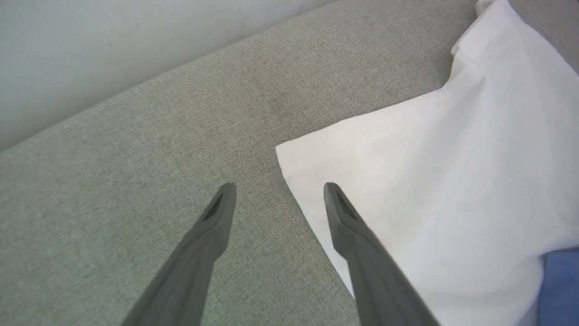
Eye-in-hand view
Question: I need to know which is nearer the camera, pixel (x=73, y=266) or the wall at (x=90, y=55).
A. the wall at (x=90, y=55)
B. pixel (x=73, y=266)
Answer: B

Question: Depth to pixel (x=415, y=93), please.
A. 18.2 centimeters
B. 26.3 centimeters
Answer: A

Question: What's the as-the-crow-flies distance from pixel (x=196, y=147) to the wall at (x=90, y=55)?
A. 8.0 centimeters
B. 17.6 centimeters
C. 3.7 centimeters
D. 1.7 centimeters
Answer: B

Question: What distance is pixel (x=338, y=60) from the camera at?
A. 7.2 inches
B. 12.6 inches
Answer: A

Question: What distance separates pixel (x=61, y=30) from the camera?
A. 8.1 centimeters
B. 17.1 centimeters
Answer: B

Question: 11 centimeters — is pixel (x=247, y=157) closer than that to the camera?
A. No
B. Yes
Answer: A

